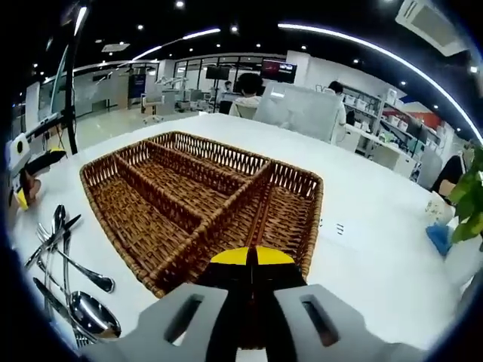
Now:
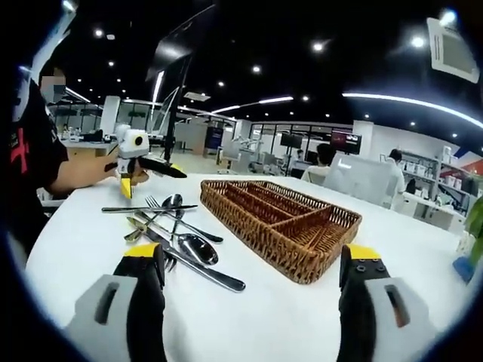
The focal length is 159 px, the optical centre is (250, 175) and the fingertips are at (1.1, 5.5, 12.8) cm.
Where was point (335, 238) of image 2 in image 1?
[285, 224]
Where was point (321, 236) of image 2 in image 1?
[263, 226]
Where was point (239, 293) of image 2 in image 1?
out of view
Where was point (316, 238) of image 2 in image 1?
[255, 235]
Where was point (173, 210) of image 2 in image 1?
[61, 235]
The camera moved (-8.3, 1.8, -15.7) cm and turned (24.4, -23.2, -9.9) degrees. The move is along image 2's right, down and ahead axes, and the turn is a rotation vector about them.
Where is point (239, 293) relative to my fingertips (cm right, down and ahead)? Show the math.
Match in image 1: out of view, so can't triangulate
Depth ≈ 15.2 cm
Right of the camera ≈ -1.3 cm
Down from the camera ≈ 14.3 cm
From the fingertips = (right, down, depth) − fingertips = (-1.3, 14.3, 15.2) − (1.1, 5.5, 12.8) = (-2.4, 8.8, 2.4) cm
Between the fingers? no
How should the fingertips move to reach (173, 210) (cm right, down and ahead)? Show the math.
Match in image 1: (61, 235)
Lens distortion: large, but it has little effect on this depth
Corrected for the turn = (61, 235) rotated by (-24.4, 23.2, 9.9) degrees = (140, 266)
Parallax in y = 266 − 210 = 56 px
Pixels from centre = 266 − 175 = 91 px
Depth = (focal length × move down − pixels from centre × move ahead) ÷ parallax = (159 × 1.8 − 91 × (-15.7)) ÷ 56 = (286.2 − (-1428.7)) ÷ 56 = 1714.9 ÷ 56 = 30.6 cm
Right of the camera ≈ -16.3 cm
Down from the camera ≈ 7.5 cm
From the fingertips = (right, down, depth) − fingertips = (-16.3, 7.5, 30.6) − (1.1, 5.5, 12.8) = (-17.4, 2.0, 17.8) cm
Between the fingers? no
